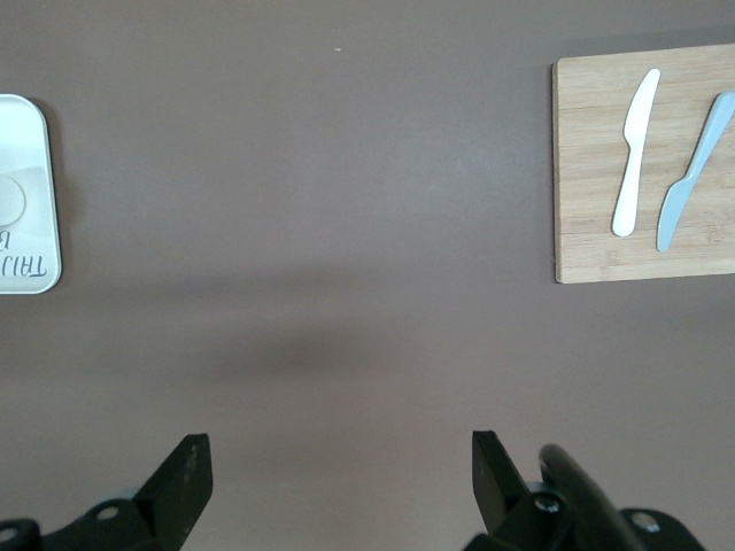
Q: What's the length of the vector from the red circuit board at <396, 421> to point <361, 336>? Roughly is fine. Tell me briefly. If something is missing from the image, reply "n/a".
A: n/a
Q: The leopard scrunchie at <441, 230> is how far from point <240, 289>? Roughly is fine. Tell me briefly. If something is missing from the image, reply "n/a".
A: n/a
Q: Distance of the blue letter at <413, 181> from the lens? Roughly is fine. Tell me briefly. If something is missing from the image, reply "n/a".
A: n/a
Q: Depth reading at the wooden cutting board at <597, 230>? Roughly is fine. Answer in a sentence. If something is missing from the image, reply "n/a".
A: Seen from the camera, the wooden cutting board at <597, 230> lies at a depth of 48 cm.
